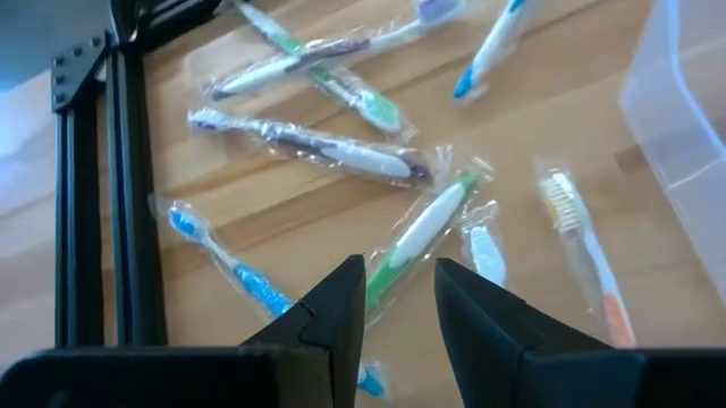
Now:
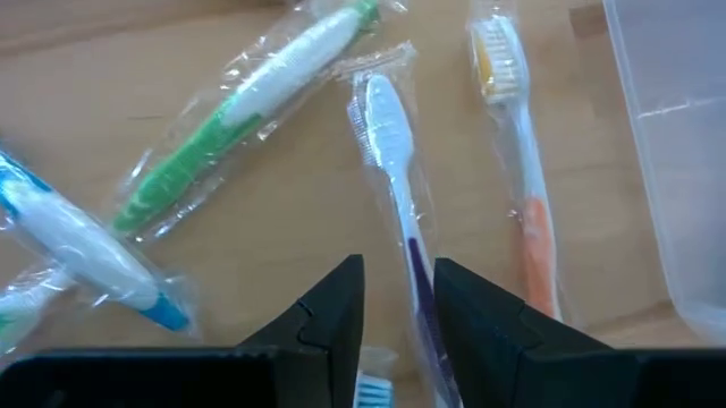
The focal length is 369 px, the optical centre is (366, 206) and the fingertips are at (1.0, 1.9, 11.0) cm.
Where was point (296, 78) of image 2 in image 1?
[429, 234]
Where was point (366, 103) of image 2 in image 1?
[471, 246]
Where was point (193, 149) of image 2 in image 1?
[374, 283]
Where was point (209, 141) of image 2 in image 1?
[383, 278]
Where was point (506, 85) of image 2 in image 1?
[569, 221]
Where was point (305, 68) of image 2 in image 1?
[433, 227]
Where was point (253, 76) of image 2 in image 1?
[404, 235]
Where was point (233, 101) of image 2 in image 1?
[394, 252]
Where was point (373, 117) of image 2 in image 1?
[476, 254]
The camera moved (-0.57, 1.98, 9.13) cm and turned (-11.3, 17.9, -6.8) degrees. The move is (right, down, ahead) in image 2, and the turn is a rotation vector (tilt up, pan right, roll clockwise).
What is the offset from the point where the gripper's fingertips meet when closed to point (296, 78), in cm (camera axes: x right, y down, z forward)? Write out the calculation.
Same point in image 1: (429, 234)
Lens distortion: small
With the camera's turn undone = (429, 234) rotated by (11.3, -17.9, 6.8) degrees = (313, 161)
Disparity in y = 161 - 78 = 83 px
Pixels from centre = 161 - 206 = -45 px
Depth = (focal length * move down - pixels from centre * move ahead) / disparity = (369 * 1.98 - (-45) * 9.13) / 83 = (730.62 - (-410.85)) / 83 = 1141.47 / 83 = 13.8 cm
Right of the camera = (x - centre x) * depth / focal length = (296 - 366) * 13.8 / 369 = -2.6 cm
Down from the camera = (y - centre y) * depth / focal length = (78 - 206) * 13.8 / 369 = -4.8 cm
Offset = (right, down, depth) - fingertips = (-2.6, -4.8, 13.8) - (1.0, 1.9, 11.0) = (-3.6, -6.7, 2.8) cm
Would closing now pinch that exact spot? no
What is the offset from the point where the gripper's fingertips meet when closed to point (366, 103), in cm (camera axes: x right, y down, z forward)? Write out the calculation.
Same point in image 1: (471, 246)
Lens distortion: small
With the camera's turn undone = (471, 246) rotated by (11.3, -17.9, 6.8) degrees = (352, 177)
Disparity in y = 177 - 103 = 74 px
Pixels from centre = 177 - 206 = -29 px
Depth = (focal length * move down - pixels from centre * move ahead) / disparity = (369 * 1.98 - (-29) * 9.13) / 74 = (730.62 - (-264.77)) / 74 = 995.39 / 74 = 13.5 cm
Right of the camera = (x - centre x) * depth / focal length = (366 - 366) * 13.5 / 369 = 0.0 cm
Down from the camera = (y - centre y) * depth / focal length = (103 - 206) * 13.5 / 369 = -3.8 cm
Offset = (right, down, depth) - fingertips = (0.0, -3.8, 13.5) - (1.0, 1.9, 11.0) = (-1.0, -5.7, 2.5) cm
Would closing now pinch that exact spot? no
